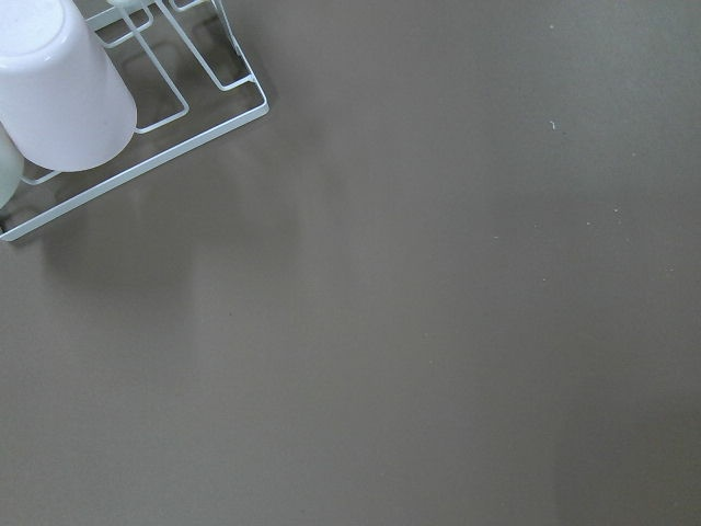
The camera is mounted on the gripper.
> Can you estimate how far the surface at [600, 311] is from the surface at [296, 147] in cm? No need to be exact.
27
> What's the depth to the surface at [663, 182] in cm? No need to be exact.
41
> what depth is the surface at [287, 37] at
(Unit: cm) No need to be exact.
42
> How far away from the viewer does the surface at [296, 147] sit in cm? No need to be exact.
41
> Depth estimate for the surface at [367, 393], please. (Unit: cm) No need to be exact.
38
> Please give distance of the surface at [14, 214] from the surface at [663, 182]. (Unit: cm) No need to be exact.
51
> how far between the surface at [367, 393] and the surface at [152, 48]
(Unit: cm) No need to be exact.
32
